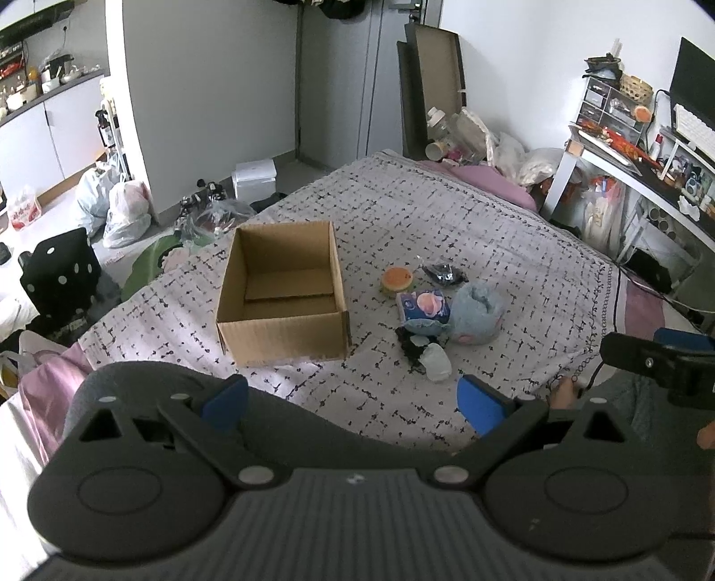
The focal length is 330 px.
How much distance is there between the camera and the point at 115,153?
3.984ft

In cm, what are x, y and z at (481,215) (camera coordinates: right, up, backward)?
(28.9, 18.9, -69.7)

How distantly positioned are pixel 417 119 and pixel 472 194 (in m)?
0.346

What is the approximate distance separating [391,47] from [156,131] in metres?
1.044

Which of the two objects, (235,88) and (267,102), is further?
(267,102)

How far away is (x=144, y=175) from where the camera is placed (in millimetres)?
1162

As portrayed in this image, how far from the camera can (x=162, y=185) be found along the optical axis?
124.1cm

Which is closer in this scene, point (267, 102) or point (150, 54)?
point (150, 54)

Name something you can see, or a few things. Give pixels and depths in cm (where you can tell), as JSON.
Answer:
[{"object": "small white box", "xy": [254, 178], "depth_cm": 139.0}, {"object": "white desk", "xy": [653, 185]}]

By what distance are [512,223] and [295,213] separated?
1.575ft

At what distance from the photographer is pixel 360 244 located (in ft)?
1.988

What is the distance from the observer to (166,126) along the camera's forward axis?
1095mm

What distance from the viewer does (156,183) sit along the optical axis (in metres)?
1.213

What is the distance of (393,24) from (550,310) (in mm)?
1277

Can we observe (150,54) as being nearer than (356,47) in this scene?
Yes

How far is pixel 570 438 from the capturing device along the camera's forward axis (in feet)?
0.208

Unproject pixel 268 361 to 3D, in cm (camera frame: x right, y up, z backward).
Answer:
(-10.8, -8.0, -40.9)

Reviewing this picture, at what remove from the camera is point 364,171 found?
2.598 ft
